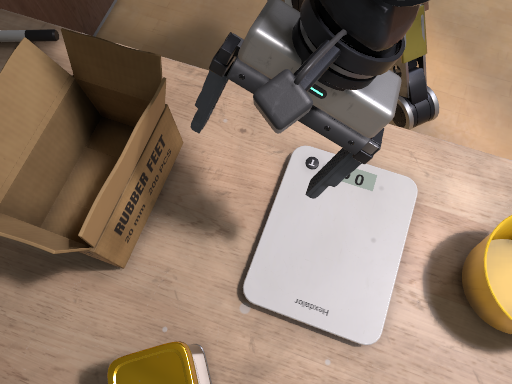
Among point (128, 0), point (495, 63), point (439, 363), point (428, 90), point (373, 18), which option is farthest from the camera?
point (128, 0)

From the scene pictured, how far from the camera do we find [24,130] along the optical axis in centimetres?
47.9

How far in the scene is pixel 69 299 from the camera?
0.529 metres

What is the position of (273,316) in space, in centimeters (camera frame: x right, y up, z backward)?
(2.1, -15.1, -51.4)

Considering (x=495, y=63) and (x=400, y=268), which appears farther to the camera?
(x=495, y=63)

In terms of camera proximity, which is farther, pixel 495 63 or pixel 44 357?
pixel 495 63

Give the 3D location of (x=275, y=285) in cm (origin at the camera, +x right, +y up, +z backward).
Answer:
(2.3, -11.2, -50.9)

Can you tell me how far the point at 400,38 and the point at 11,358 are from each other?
539 mm

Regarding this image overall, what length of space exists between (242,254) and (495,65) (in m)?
1.577

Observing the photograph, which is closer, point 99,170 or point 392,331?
point 392,331

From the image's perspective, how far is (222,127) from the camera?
1.987ft

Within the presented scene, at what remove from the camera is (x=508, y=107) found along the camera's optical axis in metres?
1.595

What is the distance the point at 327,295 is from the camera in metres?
0.503

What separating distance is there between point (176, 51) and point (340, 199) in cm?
138.7

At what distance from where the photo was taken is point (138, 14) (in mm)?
1800

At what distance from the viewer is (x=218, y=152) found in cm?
59.2

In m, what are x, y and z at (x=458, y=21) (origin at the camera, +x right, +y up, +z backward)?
(0.827, 0.697, -1.739)

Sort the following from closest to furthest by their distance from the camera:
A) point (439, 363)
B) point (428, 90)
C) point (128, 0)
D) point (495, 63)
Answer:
point (439, 363)
point (428, 90)
point (495, 63)
point (128, 0)

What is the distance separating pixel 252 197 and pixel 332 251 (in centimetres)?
12.7

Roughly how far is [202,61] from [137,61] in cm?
129.8

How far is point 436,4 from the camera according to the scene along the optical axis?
177.2cm

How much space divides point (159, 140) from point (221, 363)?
274mm

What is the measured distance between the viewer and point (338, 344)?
0.501 m
